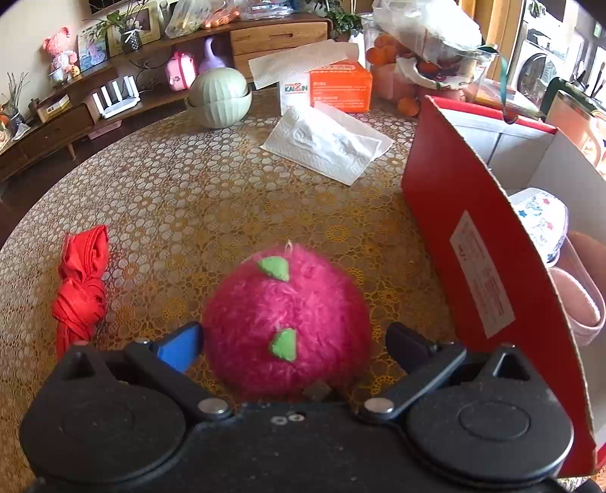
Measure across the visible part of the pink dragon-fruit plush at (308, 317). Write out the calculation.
Physical span ≈ 8.5 cm
Edges: (204, 337), (366, 306)
Span in the image = √((366 - 204)² + (337 - 306)²) = 165 px
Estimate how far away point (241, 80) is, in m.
0.312
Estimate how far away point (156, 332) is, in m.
0.195
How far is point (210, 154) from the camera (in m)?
0.318
